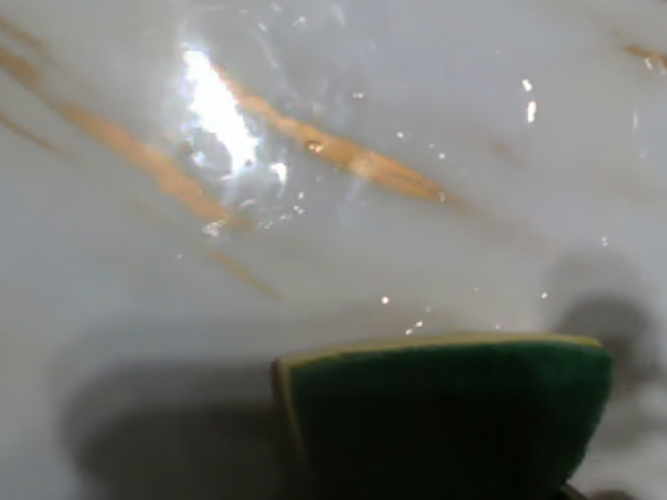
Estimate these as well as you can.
How far apart are the spot at (549, 88) and the spot at (570, 394) in real space, point to point (mm)? Just the number.

88

Where along the depth axis is the spot at (549, 88), counting from the camera (mm)? Just the number.

220

Distance of the spot at (382, 123) relative to the spot at (141, 494) (mm)? Just the number.

101

Which of the spot at (570, 394) and the spot at (382, 123) is at the front, depth-wise?

spot at (570, 394)

How far is it from the spot at (178, 127) over to the spot at (327, 141) (mm)? Just the number.

34

What is the distance between the camera and the spot at (327, 141) (mm)? Just the number.

213

the depth at the spot at (141, 494) (mm)? Just the number.

206

Quick one: depth of the spot at (657, 247) (mm)? Just the number.

224

